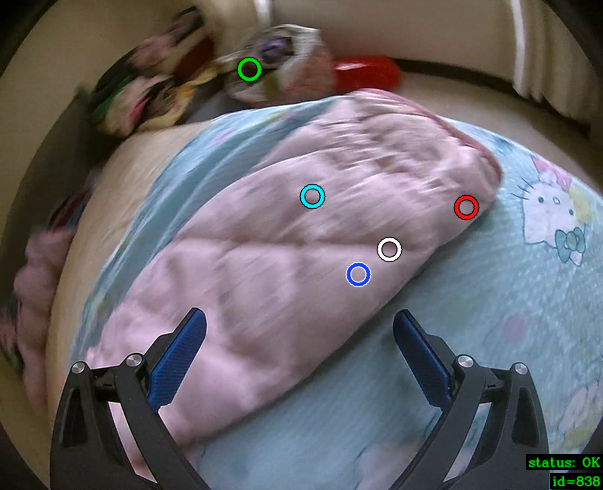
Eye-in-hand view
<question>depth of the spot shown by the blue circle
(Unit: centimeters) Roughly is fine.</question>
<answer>Somewhere near 10cm.</answer>
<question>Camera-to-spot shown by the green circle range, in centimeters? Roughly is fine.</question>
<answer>Looks like 90cm.</answer>
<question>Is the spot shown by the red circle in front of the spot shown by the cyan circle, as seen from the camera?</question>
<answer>Yep.</answer>
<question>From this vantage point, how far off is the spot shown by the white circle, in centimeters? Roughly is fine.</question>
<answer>Approximately 10cm.</answer>
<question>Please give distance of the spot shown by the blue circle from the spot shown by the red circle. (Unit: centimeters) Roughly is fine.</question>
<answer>Roughly 7cm.</answer>
